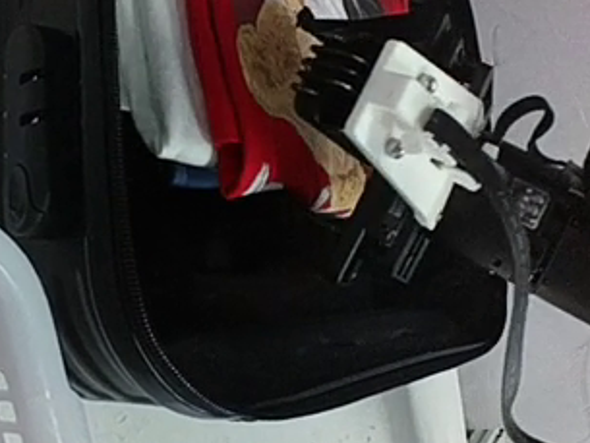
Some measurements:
Prompt: Point to any suitcase wall. (Use 'null' if it's out of view.)
Response: (43, 151)

